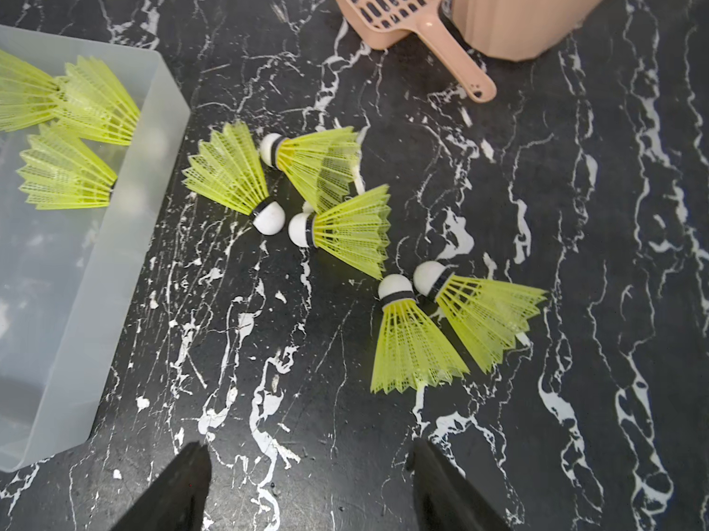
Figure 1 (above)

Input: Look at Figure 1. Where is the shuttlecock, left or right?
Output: left
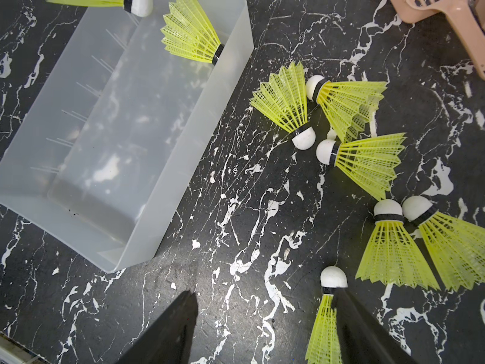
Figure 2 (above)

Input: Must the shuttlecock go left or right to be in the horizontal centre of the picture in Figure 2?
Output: left
